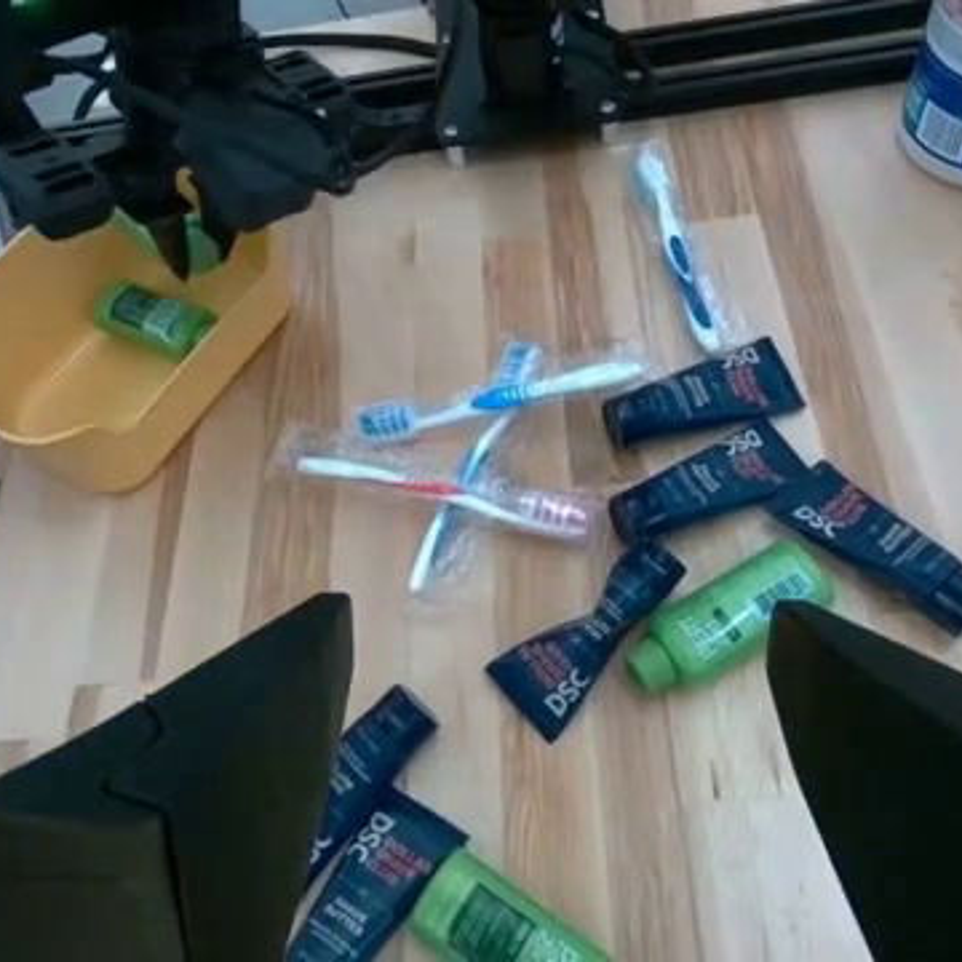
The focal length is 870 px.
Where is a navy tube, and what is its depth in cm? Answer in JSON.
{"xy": [546, 669], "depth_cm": 39.7}
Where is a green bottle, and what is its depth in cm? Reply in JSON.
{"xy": [706, 631], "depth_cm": 38.4}
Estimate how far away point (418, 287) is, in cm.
55.4
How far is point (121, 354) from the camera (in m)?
0.555
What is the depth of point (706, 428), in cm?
46.2
